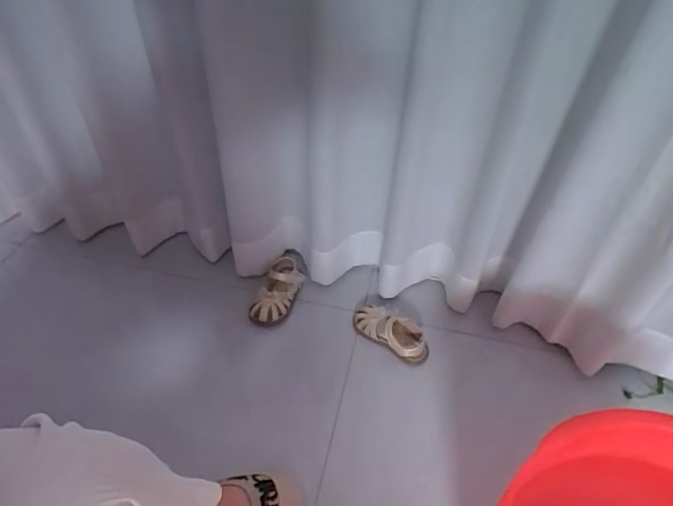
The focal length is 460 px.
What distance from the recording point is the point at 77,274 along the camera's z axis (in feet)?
3.223

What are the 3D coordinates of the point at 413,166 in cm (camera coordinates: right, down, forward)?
(14.2, -15.9, 83.7)

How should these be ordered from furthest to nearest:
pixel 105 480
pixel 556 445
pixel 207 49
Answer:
pixel 207 49 → pixel 556 445 → pixel 105 480

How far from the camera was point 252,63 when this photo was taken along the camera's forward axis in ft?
1.831

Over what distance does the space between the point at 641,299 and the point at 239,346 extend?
2.307ft

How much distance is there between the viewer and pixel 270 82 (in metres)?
0.596

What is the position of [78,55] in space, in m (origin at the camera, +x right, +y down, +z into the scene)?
(-0.388, -0.296, 0.685)

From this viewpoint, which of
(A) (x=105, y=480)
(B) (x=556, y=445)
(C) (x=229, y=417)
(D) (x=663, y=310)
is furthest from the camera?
(C) (x=229, y=417)

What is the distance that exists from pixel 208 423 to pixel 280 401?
155 mm

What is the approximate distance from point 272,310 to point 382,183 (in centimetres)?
31.9

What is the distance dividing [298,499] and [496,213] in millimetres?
593

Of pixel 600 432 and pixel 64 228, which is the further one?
pixel 64 228

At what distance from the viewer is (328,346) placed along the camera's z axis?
88.7 centimetres

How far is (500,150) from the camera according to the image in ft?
2.562

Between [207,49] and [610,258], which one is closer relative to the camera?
[207,49]

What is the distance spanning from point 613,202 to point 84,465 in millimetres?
754

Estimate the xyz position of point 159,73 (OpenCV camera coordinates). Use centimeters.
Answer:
(-26.6, -27.0, 68.5)

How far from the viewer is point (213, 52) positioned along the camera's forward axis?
594 millimetres

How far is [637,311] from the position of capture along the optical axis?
73.7 centimetres

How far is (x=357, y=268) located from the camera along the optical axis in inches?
38.02

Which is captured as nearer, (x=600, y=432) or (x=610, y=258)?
(x=600, y=432)

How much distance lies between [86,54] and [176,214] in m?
0.333

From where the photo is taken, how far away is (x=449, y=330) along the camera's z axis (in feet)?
2.967
